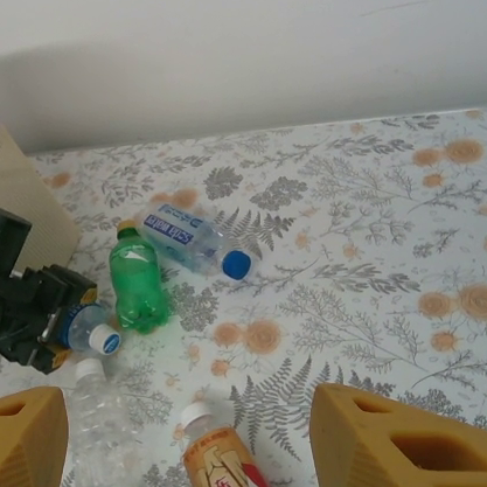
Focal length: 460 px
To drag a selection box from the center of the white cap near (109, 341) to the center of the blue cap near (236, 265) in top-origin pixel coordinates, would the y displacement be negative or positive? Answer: negative
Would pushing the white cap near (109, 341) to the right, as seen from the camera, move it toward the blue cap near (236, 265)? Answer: yes
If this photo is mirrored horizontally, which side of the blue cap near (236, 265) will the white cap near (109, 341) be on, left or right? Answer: right
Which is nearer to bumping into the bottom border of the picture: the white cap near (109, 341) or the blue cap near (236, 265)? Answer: the white cap
